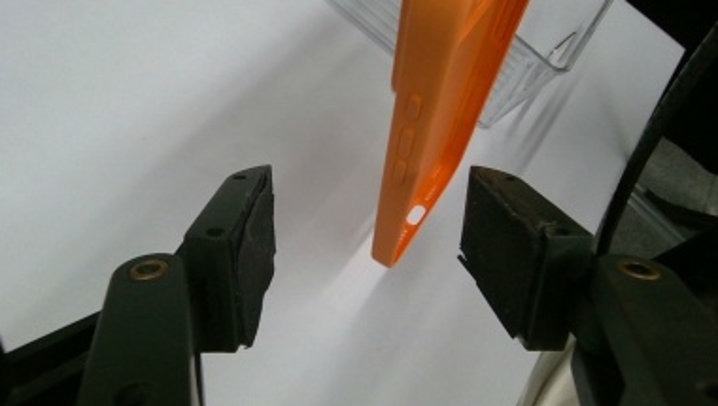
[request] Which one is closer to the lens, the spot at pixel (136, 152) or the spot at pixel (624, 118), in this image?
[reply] spot at pixel (136, 152)
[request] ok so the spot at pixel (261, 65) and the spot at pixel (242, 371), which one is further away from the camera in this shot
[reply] spot at pixel (261, 65)
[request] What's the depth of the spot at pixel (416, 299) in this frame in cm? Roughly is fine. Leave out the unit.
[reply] 24
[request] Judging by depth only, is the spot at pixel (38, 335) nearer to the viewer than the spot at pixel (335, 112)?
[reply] yes
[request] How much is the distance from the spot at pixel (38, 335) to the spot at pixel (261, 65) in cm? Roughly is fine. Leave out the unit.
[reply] 19
